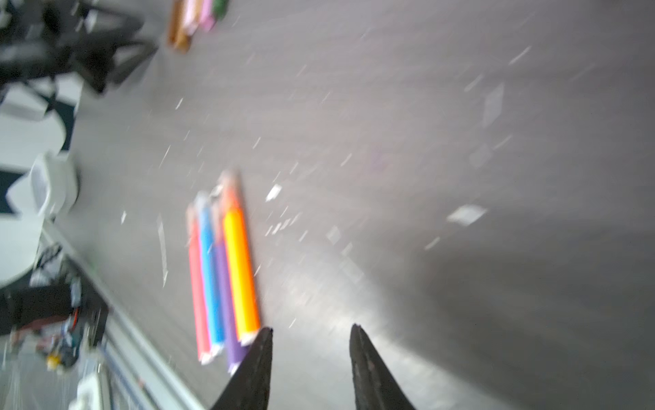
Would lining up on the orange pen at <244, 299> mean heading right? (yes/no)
No
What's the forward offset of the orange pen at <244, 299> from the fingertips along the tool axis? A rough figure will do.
7 cm
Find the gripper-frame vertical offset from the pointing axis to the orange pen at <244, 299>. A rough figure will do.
Down: 6 cm
